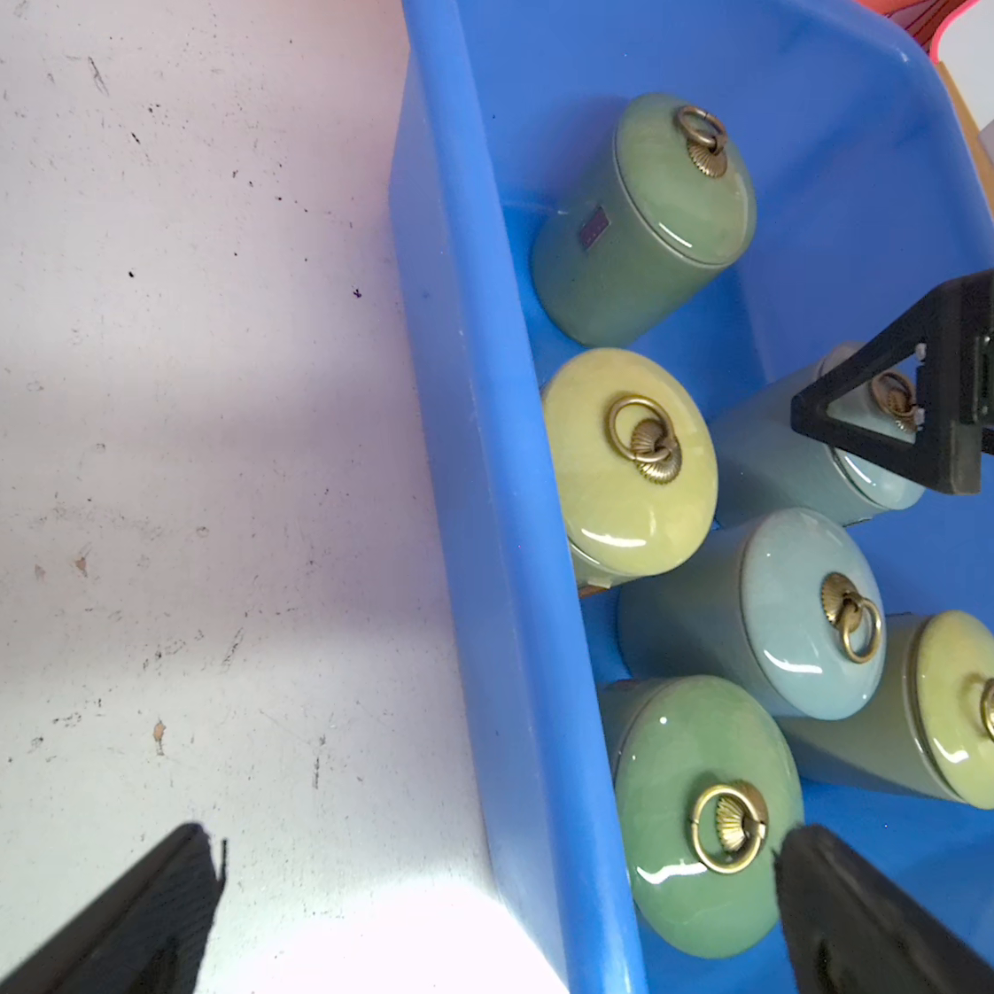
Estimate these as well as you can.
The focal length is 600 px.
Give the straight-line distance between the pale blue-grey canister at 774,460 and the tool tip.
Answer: approximately 0.249 m
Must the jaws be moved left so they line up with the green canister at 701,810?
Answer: no
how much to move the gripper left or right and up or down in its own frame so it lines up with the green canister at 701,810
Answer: 0.065 m right, 0.073 m down
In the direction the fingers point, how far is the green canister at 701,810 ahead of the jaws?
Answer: approximately 0.067 m
